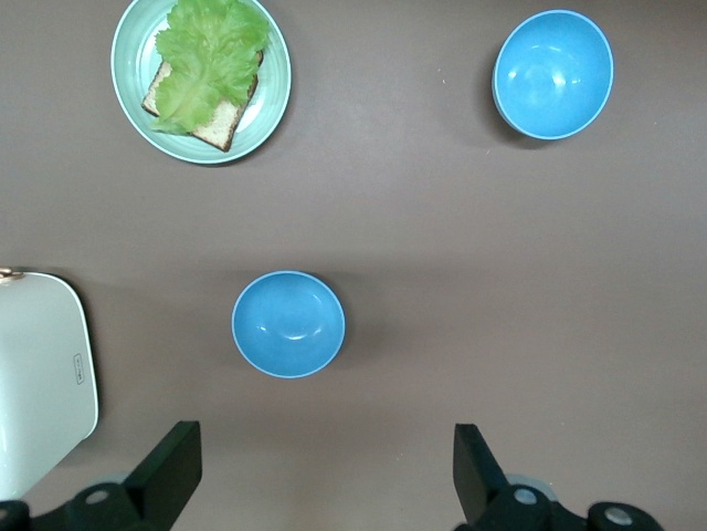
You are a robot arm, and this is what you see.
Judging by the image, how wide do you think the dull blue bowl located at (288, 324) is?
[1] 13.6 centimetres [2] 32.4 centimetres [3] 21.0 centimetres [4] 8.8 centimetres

1

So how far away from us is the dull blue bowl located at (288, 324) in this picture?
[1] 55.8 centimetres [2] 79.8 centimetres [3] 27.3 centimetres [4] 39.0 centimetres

1

